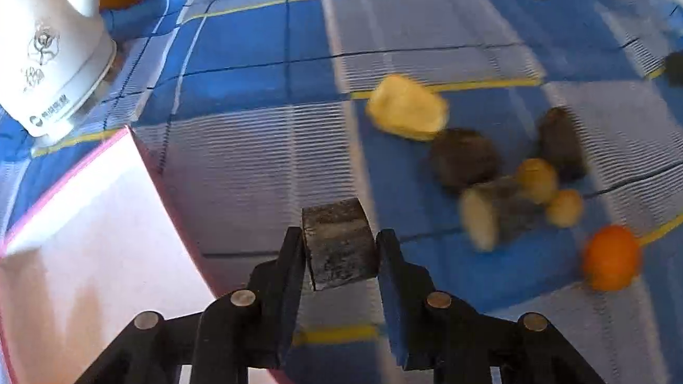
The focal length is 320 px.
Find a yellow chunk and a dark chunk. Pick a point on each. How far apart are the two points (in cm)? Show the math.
Yellow chunk: at (403, 108), depth ≈ 19.0 cm
Dark chunk: at (462, 157), depth ≈ 17.1 cm
Gap in the image plane ≈ 4.2 cm
Depth gap = 19.0 - 17.1 = 1.9 cm
Distance = √(gap in the image plane² + depth gap²) = √(4.2² + 1.9²) = 4.6 cm
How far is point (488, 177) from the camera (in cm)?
16.6
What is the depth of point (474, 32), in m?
0.268
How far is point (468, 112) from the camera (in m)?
0.216
